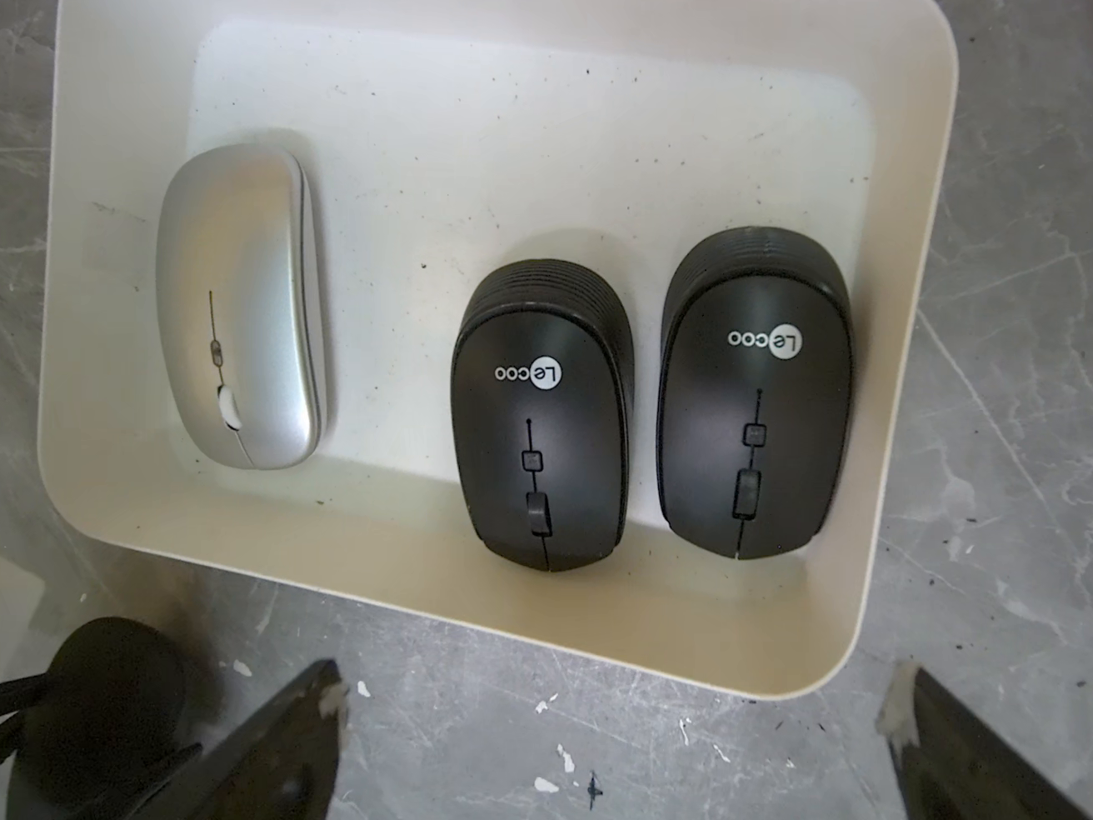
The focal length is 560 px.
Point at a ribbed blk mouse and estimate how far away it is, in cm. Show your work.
Location: (756, 349)
Edge pixels: (660, 388), (851, 398)
Apparent span = √((851 - 660)² + (398 - 388)²) = 191 px
Physical span ≈ 5.6 cm
Distance = focal length · physical span / apparent span = 560 · 5.6 / 191 = 16.4 cm
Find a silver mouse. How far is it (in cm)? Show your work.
Location: (234, 258)
Edge pixels: (157, 312), (319, 303)
Apparent span = √((319 - 157)² + (312 - 303)²) = 162 px
Physical span ≈ 5.9 cm
Distance = focal length · physical span / apparent span = 560 · 5.9 / 162 = 20.4 cm
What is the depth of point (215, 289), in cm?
20.3
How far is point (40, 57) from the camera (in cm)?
23.3
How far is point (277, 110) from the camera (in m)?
0.217
